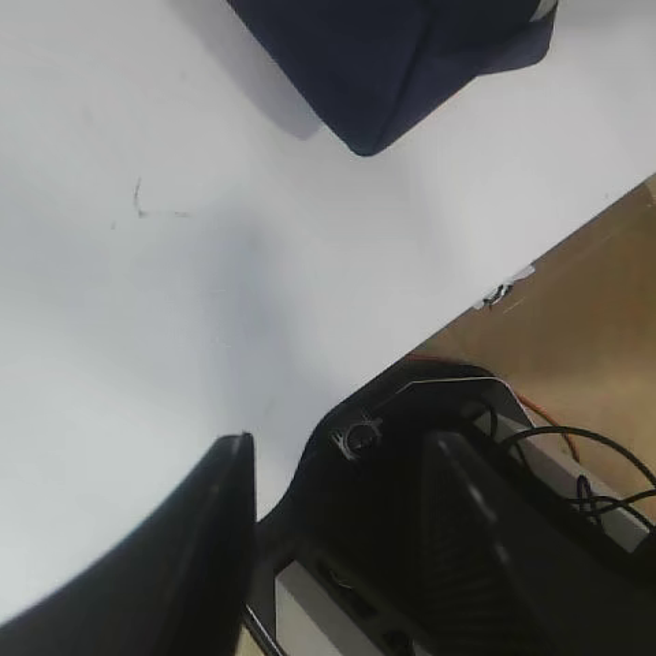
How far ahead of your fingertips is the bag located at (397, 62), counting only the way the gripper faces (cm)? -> 21.1cm
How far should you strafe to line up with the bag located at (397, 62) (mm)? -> Right: 26mm
